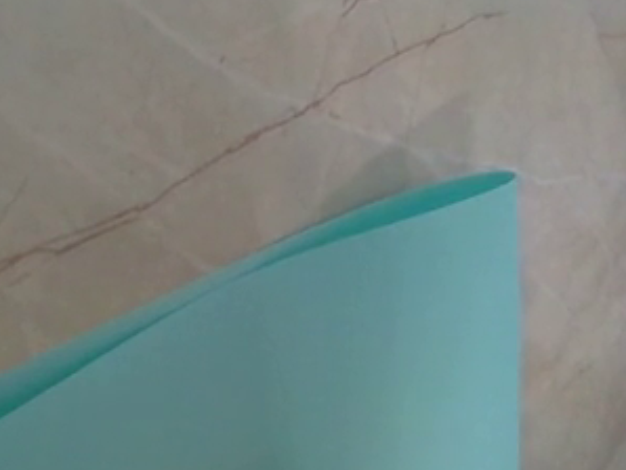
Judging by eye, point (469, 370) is 10.1 cm from the camera.
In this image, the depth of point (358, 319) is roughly 8.6 cm.
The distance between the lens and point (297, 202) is 7.8 cm.
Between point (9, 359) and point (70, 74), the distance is 2.2 cm.
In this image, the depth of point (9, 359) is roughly 6.3 cm.
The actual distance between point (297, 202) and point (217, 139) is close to 1.1 cm.
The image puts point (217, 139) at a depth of 7.1 cm.
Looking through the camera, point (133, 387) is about 7.0 cm away.
